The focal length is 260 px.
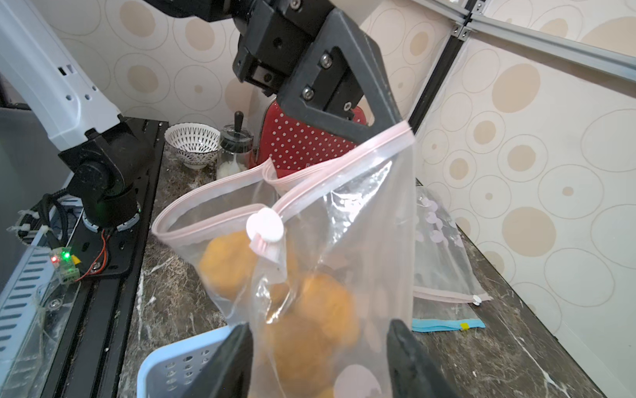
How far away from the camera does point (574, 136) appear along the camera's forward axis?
515mm

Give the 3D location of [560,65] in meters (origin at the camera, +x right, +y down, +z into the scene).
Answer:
(0.508, -0.260, 0.531)

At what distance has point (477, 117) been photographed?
695 millimetres

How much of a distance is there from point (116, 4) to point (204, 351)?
589 mm

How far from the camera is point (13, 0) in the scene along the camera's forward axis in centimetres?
24.5

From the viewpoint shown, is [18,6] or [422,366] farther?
[18,6]

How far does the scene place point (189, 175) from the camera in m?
0.53

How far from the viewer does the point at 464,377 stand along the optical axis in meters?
0.40

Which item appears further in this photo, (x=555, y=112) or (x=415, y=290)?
(x=555, y=112)

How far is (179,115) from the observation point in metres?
0.63

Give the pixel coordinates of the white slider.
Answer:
(264, 226)

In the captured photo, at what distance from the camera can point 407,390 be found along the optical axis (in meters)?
0.08

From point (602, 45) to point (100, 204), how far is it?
870mm

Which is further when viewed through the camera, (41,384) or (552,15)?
(552,15)

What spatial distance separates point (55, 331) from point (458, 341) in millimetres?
549

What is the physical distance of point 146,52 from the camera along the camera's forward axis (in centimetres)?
53.5

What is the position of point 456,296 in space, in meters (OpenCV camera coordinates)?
(0.251, 0.165, 0.480)

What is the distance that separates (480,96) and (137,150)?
2.559 feet
